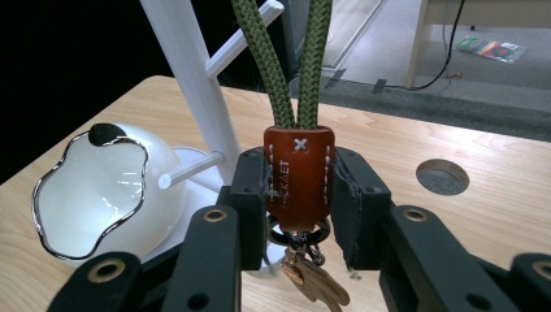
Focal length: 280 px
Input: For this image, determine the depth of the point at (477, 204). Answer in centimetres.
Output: 26.7
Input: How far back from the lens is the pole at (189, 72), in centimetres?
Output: 13.8
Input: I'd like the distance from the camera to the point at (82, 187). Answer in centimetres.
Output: 29.5
